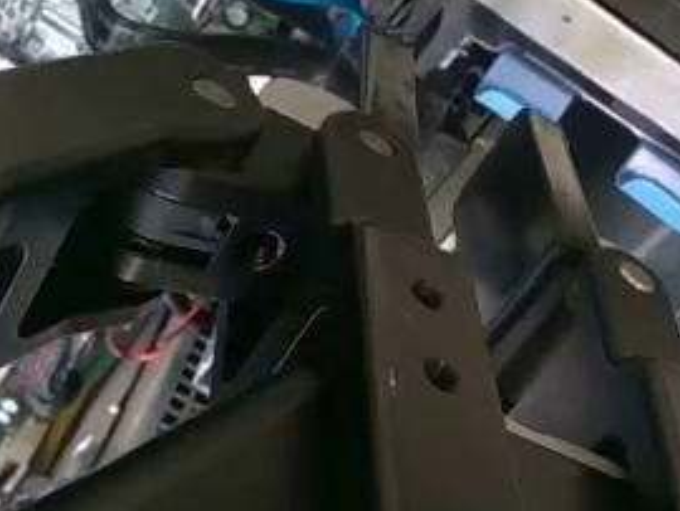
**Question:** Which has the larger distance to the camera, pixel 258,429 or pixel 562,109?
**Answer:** That would be pixel 562,109.

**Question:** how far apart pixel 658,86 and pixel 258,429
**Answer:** About 0.104m.

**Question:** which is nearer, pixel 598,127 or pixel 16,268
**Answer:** The closer one is pixel 16,268.

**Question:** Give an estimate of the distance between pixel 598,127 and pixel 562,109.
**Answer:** The distance is about 0.012m.

